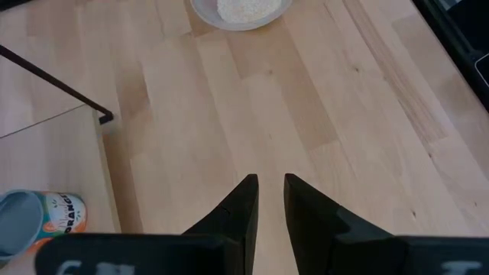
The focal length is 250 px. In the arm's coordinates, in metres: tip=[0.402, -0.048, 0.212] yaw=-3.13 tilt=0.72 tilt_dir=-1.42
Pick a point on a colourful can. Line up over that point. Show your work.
Colourful can: pixel (41, 215)
Going straight down, the gripper lands at: (276, 215)
Offset right in the picture ~ -0.224 m
Offset up in the picture ~ -0.003 m
Picture right, in the arm's axes = (cos(yaw), sin(yaw)) = (cos(-3.13), sin(-3.13)) = (-1.000, -0.012)
Picture up, in the arm's axes = (-sin(yaw), cos(yaw)) = (0.012, -1.000)
Move = offset right * picture right + offset up * picture up = -0.224 * (-1.000, -0.012) + (-0.003) * (0.012, -1.000) = (0.224, 0.006) m
Target = tip + move = (0.402, -0.048) + (0.224, 0.006) = (0.626, -0.042) m
Length of the move = sqrt(0.224**2 + 0.006**2) = 0.224 m
Lined up before the move (within 0.02 m)? 0.224 >= 0.02, so no
